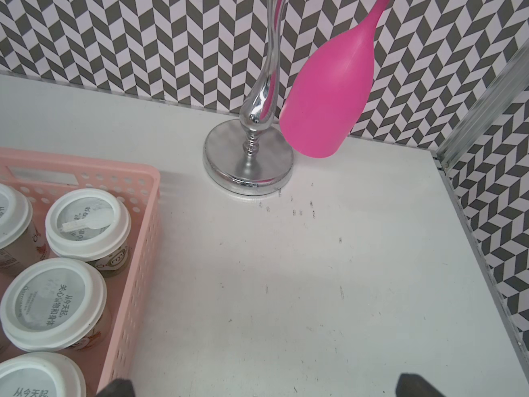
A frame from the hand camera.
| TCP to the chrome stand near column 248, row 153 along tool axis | 37.1 cm |
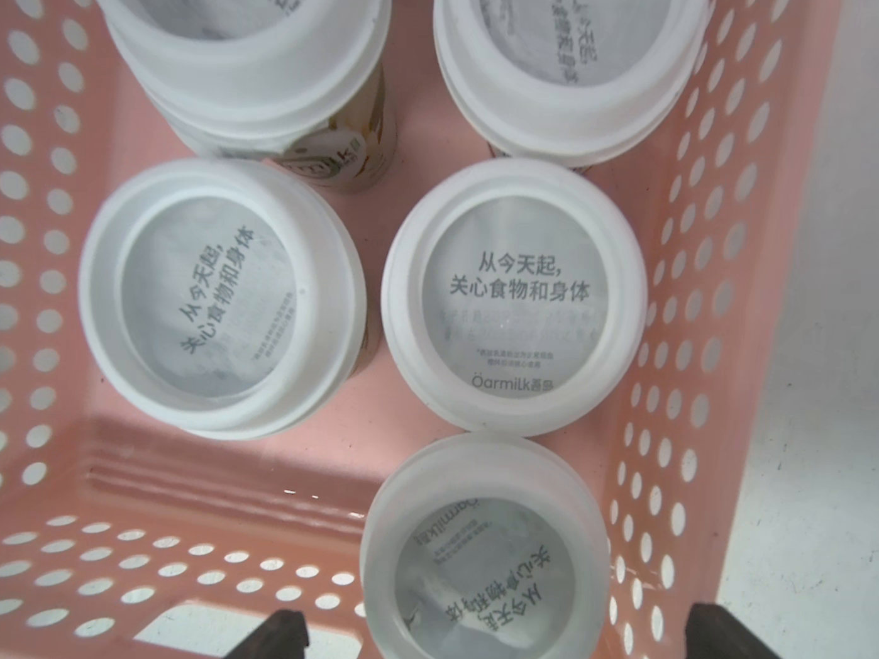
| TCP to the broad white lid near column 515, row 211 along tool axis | 5.7 cm |
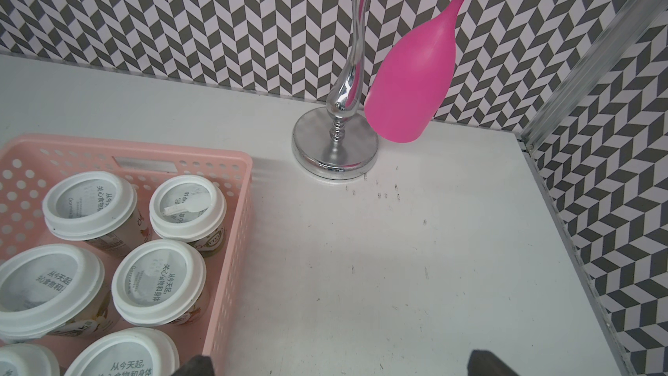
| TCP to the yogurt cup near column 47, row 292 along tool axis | 10.3 cm |
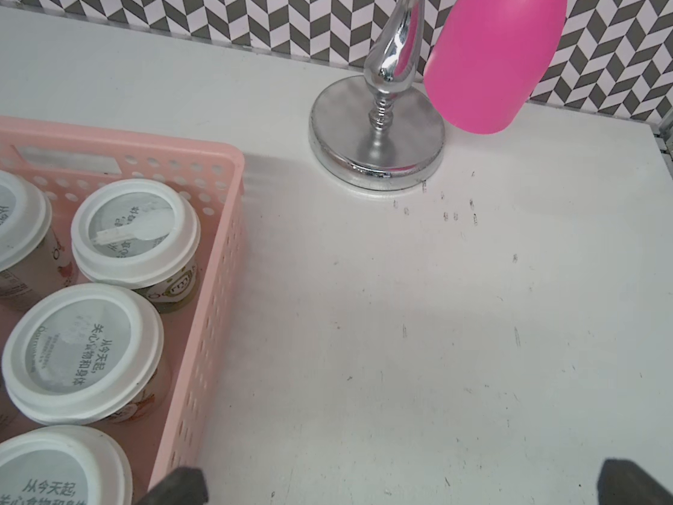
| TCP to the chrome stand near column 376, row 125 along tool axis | 36.9 cm |
